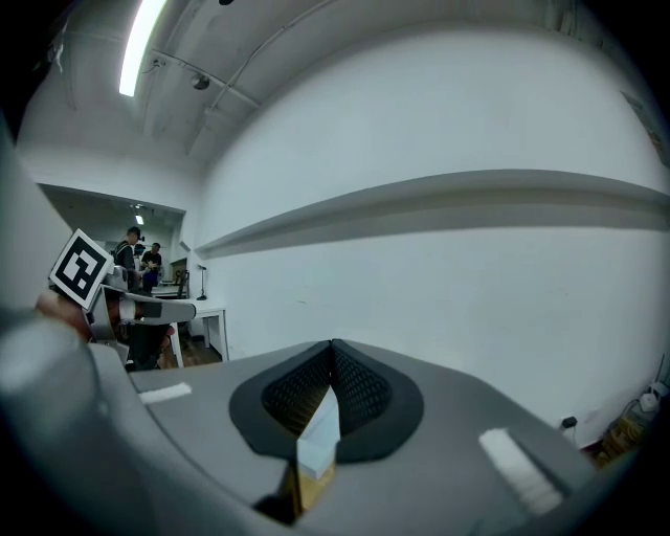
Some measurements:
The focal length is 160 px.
the surface at 337,224 z-depth (centimeters) = 89.0
the surface at 337,265 observed depth (centimeters) = 86.7
estimated depth of the surface at 244,159 (centimeters) = 136.2
the surface at 241,239 ↔ the surface at 337,224 distance (centimeters) = 116.6
lens-to-surface at 209,300 distance (centimeters) = 188.4
camera proximity the surface at 241,239 vs the surface at 353,232 = surface at 353,232
